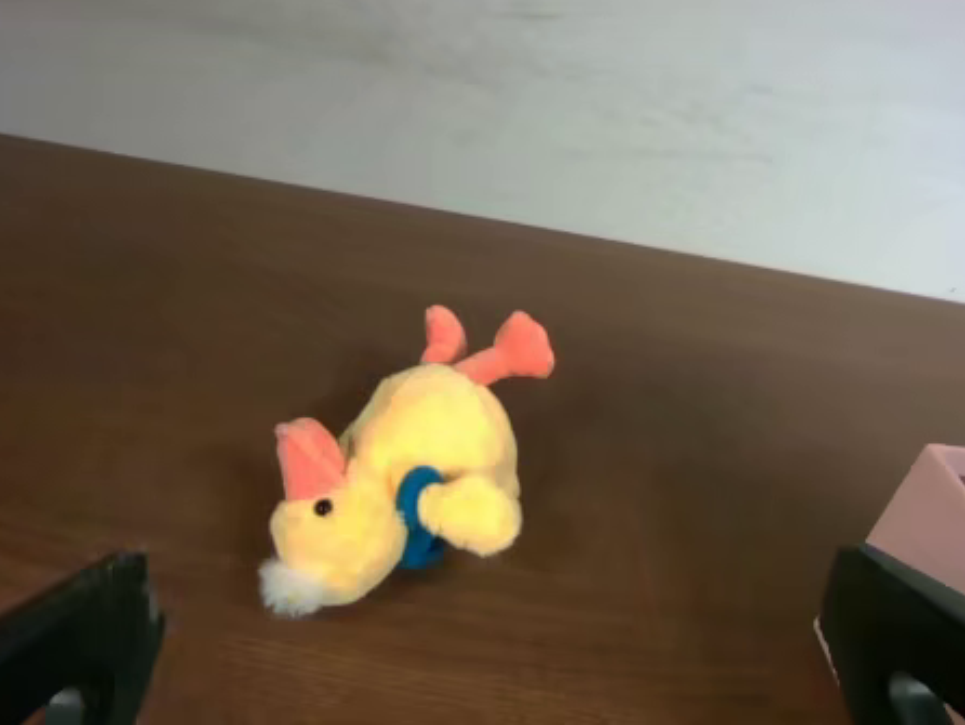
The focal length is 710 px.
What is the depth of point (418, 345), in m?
0.433
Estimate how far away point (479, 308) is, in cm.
48.4
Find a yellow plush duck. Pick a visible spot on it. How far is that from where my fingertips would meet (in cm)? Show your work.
Where the fingertips would meet: at (492, 586), depth ≈ 9.5 cm
Yellow plush duck: at (401, 488), depth ≈ 26.9 cm
Forward = object depth - fingertip depth = 26.9 - 9.5 = 17.4 cm
Right of the fingertips ≈ -3.6 cm
Down from the fingertips ≈ 2.4 cm
Distance = √(forward² + right² + down²) = √(17.4² + (-3.6)² + 2.4²) = 17.9 cm
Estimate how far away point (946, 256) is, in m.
0.600
